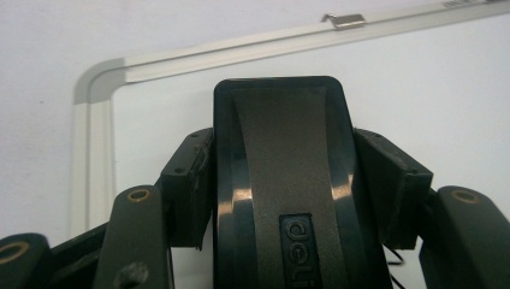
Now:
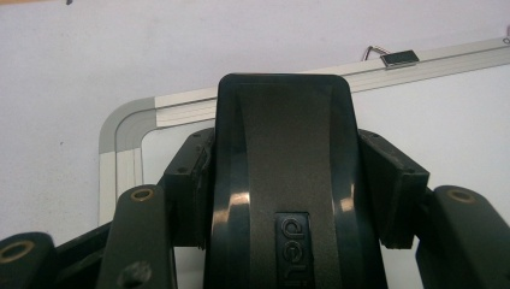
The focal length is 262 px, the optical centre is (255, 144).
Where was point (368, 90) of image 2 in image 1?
[320, 49]
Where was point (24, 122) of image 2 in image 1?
[6, 85]
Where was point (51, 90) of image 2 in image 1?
[31, 58]
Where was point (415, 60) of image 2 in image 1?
[363, 22]
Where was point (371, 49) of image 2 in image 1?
[326, 17]
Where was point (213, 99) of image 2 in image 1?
[180, 58]
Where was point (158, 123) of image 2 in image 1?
[127, 79]
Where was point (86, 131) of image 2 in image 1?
[63, 92]
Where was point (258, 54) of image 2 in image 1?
[223, 23]
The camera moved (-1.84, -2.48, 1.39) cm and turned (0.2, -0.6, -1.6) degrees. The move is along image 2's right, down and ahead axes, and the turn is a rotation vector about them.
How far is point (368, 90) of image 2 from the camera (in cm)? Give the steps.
Same point in image 1: (320, 49)
Lens distortion: small
Corrected for the turn = (320, 49) rotated by (-0.2, 0.6, 1.6) degrees = (325, 52)
Disparity in x = 325 - 368 = -43 px
Pixels from centre = 325 - 255 = 70 px
Depth = (focal length * move right - pixels from centre * move ahead) / disparity = (262 * (-1.84) - 70 * 1.39) / (-43) = (-482.08 - 97.3) / (-43) = -579.38 / (-43) = 13.5 cm
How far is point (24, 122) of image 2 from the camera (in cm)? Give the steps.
Same point in image 1: (6, 85)
Lens distortion: small
Corrected for the turn = (6, 85) rotated by (-0.2, 0.6, 1.6) degrees = (13, 80)
Disparity in y = 80 - 122 = -42 px
Pixels from centre = 80 - 144 = -64 px
Depth = (focal length * move down - pixels from centre * move ahead) / disparity = (262 * (-2.48) - (-64) * 1.39) / (-42) = (-649.76 - (-88.96)) / (-42) = -560.8 / (-42) = 13.4 cm
